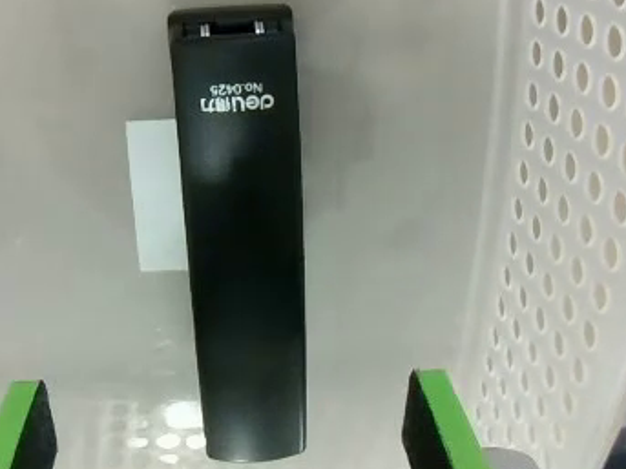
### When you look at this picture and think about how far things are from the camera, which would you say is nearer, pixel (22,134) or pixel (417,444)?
pixel (417,444)

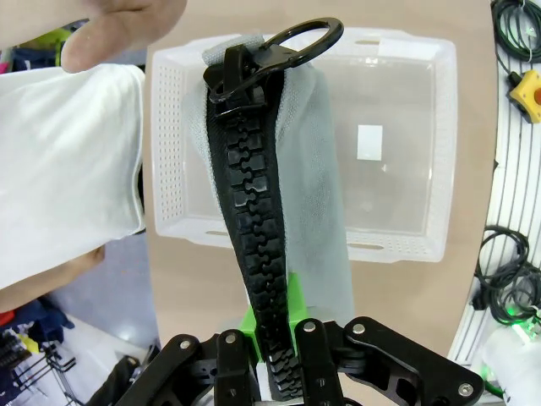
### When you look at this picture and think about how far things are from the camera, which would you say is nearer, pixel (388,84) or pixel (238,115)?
pixel (238,115)

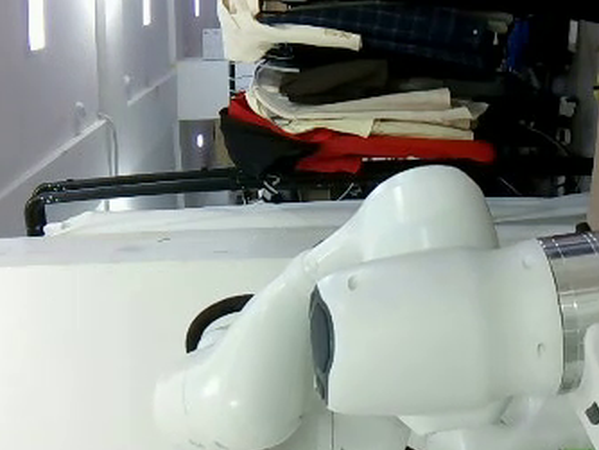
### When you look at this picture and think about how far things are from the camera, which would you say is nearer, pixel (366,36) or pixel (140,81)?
pixel (366,36)

